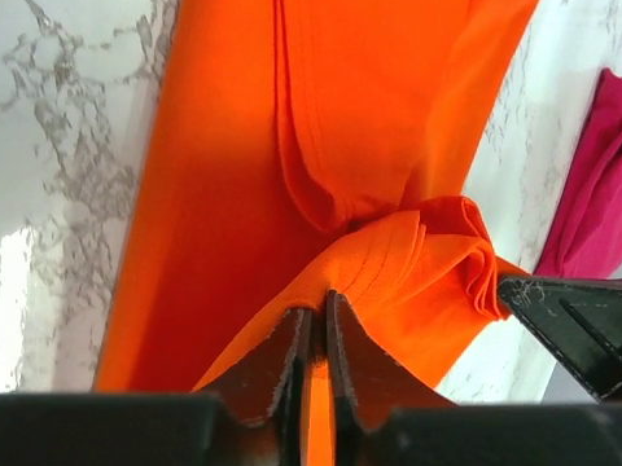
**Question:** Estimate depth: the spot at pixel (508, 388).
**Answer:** 586 mm

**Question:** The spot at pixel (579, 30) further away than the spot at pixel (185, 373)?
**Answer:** yep

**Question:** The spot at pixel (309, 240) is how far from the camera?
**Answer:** 239 mm

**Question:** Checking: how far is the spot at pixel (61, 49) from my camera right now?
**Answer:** 151 mm

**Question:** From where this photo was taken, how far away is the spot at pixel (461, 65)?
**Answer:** 276 mm

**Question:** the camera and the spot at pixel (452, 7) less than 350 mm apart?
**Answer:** yep

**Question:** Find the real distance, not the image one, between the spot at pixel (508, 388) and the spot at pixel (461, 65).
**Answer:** 441 mm

